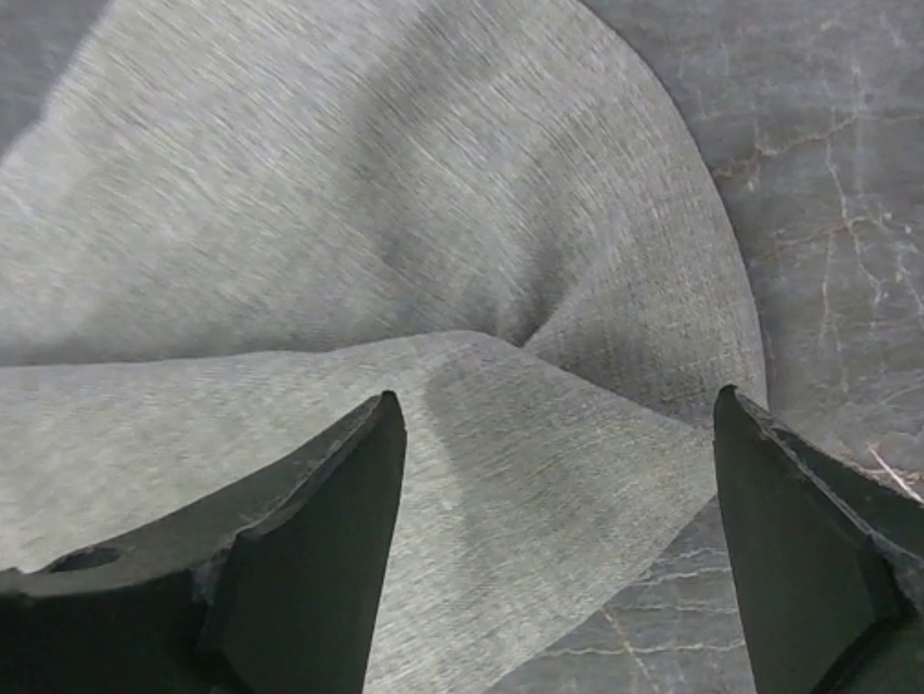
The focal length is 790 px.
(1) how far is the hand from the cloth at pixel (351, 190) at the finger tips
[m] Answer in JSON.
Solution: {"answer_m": 0.090}
